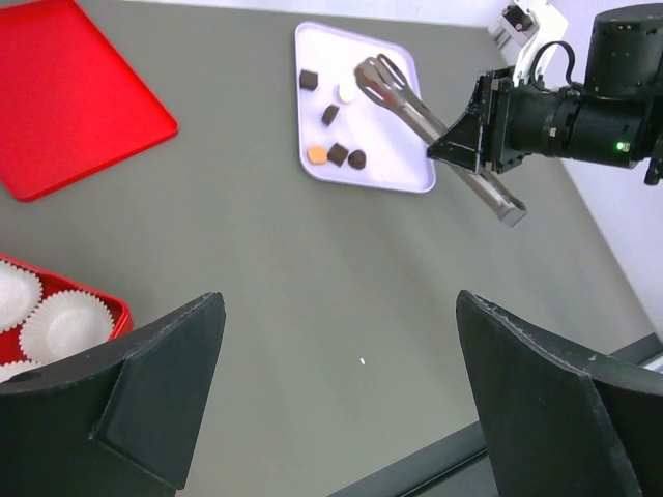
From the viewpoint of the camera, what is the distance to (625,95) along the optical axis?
1.006 feet

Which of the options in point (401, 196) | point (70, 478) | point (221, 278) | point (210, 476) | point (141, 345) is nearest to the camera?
point (70, 478)

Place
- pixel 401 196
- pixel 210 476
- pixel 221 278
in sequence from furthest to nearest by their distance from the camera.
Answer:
pixel 401 196 → pixel 221 278 → pixel 210 476

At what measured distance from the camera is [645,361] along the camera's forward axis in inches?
26.64

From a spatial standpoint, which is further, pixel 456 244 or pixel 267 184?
pixel 456 244

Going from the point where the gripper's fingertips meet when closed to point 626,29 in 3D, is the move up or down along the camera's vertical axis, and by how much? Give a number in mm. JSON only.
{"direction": "up", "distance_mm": 175}

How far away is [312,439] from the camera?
441 millimetres

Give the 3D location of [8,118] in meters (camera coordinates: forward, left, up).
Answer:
(0.457, 0.374, 0.149)

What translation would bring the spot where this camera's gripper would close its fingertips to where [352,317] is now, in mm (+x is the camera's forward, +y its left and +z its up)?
(364, -19, -67)

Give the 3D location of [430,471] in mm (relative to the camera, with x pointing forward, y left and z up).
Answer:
(477, -111, -264)

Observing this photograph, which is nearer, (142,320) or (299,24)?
(142,320)

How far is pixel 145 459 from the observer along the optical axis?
0.090 m

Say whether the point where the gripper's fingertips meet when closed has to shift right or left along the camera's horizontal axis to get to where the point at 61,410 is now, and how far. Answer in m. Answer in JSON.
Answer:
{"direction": "left", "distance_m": 0.045}

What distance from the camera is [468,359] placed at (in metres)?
0.136

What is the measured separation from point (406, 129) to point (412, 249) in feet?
0.712

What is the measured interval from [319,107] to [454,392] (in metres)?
0.456

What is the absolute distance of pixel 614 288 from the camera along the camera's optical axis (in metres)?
0.712

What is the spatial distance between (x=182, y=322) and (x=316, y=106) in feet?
1.859

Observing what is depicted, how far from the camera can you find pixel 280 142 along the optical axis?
57.7 centimetres

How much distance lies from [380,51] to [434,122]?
0.996 feet

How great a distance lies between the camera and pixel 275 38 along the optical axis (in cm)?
65.2

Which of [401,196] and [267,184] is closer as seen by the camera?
[267,184]

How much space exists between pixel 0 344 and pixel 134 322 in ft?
0.365

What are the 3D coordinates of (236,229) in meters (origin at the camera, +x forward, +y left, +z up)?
(0.503, 0.124, 0.025)

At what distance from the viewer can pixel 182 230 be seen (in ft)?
1.571

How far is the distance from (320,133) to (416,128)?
16.8cm

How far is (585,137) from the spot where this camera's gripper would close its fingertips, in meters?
0.306
